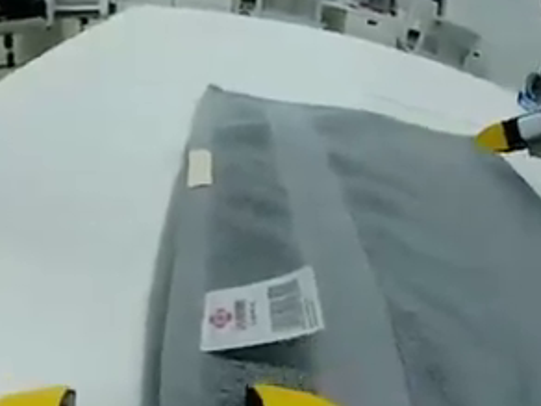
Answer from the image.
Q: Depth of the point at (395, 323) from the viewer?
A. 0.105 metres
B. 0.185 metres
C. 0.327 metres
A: B. 0.185 metres
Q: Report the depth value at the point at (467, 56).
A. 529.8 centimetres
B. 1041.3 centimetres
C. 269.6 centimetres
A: C. 269.6 centimetres
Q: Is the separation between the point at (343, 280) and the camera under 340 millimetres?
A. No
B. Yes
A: B. Yes
